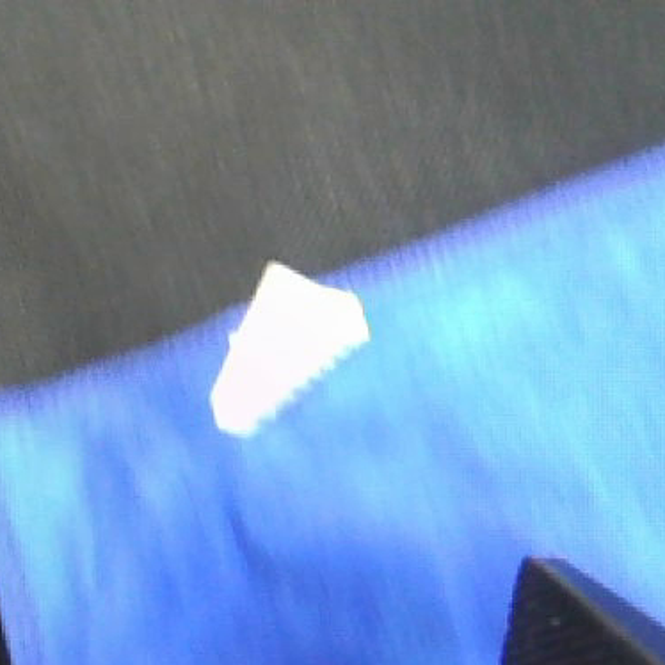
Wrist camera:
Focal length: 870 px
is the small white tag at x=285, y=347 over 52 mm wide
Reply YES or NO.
NO
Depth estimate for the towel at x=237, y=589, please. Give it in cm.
16.4 cm
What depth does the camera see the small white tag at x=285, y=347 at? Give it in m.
0.184 m
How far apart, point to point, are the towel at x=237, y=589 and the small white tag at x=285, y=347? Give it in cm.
5.1 cm
